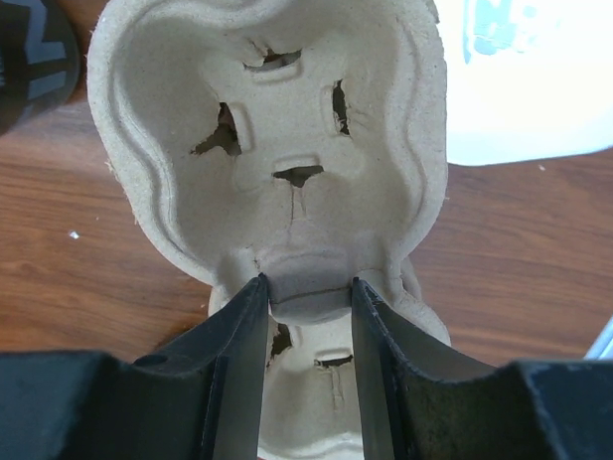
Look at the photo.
### So how far away from us is the cup carrier at (276, 130) in this picture?
About 151 mm.

### What's the z-distance of the point at (551, 82) from the camera?
Its depth is about 194 mm.

### By how much does the camera's distance to the point at (298, 295) exceed its distance to the point at (292, 19)?
30 mm.

### Pick the farther one: the point at (349, 209) or the point at (170, 19).
It's the point at (349, 209).

### distance camera the point at (434, 26)
It's about 102 mm away.

### Can you measure the point at (551, 82) to the cup carrier at (276, 130)?
Roughly 147 mm.

### Length of the straight line joining the point at (292, 19) and the point at (170, 19)?
They're about 34 mm apart.

### Say the depth of the point at (325, 202).
It's 150 mm away.

